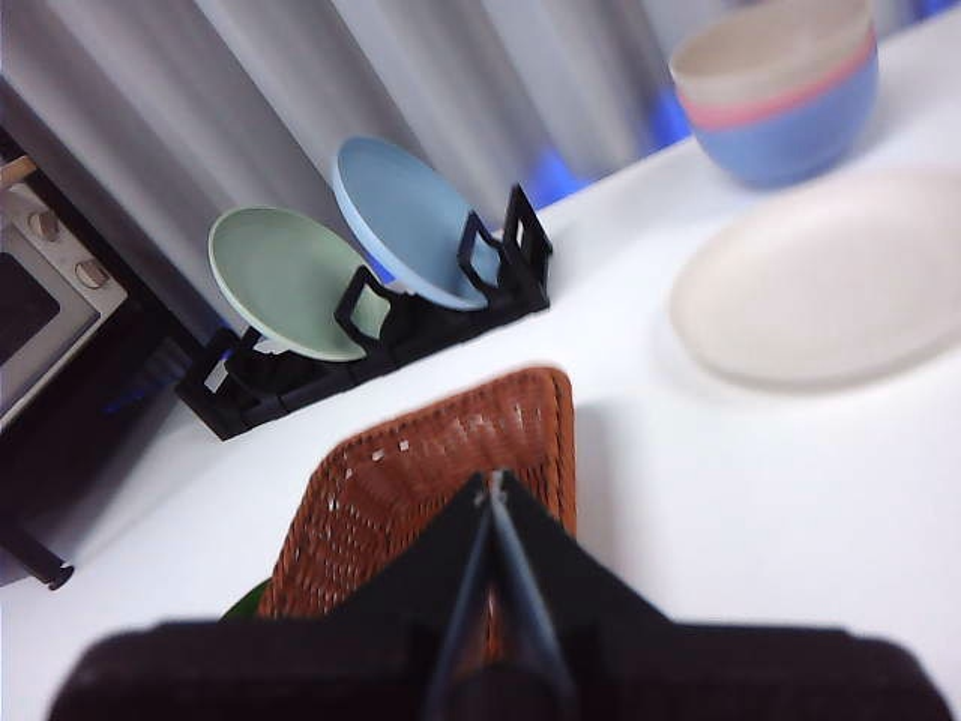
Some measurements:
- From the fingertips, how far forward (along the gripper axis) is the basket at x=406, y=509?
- 29.7 cm.
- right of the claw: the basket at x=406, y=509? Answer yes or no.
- no
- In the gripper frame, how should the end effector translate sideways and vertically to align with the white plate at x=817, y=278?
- In the gripper's own frame, pointing the fingers straight at the white plate at x=817, y=278 calls for a shift of 21.8 cm to the right and 4.3 cm down.
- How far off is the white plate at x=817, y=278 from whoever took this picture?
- The camera is 45.7 cm from the white plate at x=817, y=278.
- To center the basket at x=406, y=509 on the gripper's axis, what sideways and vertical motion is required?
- In the gripper frame, pointing the fingers straight at the basket at x=406, y=509 calls for a shift of 6.0 cm to the left and 19.7 cm down.
